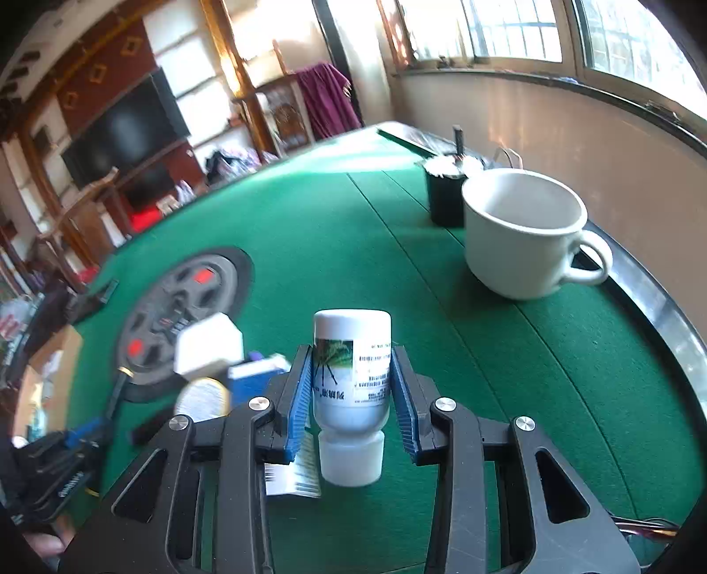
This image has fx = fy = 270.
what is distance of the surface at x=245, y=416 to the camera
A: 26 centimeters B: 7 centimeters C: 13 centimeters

B

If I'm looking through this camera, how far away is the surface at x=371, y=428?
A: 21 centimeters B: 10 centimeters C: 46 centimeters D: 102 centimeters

B

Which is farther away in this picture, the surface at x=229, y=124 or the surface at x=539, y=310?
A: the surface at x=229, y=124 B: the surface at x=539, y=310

A

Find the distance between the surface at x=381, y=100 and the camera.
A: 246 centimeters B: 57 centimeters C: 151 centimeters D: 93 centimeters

C

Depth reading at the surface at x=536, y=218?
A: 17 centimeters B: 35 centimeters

A

